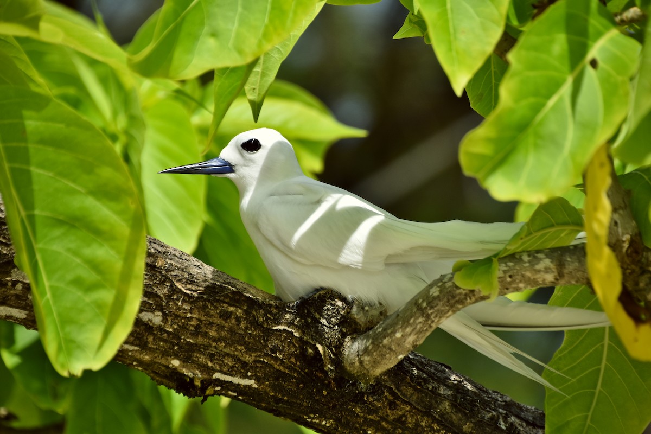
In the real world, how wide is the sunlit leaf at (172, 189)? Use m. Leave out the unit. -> 0.043
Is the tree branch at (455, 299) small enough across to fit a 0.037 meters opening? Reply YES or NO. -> YES
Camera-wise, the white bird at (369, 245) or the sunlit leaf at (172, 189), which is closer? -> white bird
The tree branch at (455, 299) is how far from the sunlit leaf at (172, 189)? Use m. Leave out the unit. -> 0.270
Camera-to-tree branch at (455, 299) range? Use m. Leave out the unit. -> 0.477
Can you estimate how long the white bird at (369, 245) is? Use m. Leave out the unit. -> 0.285
